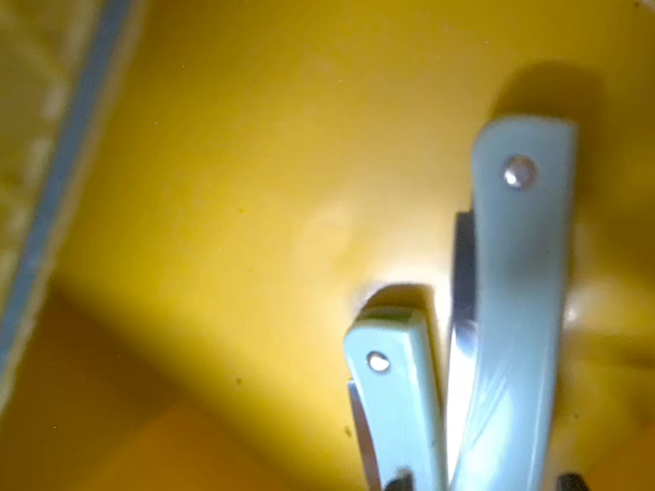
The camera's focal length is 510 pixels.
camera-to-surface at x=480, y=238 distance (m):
0.107
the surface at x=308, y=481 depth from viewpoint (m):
0.179
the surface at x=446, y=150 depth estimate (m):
0.116
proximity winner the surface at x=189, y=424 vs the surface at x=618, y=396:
surface at x=618, y=396
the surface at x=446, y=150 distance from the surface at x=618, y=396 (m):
0.074
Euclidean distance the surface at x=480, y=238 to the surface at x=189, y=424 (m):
0.121
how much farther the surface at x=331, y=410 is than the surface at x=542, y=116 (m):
0.061
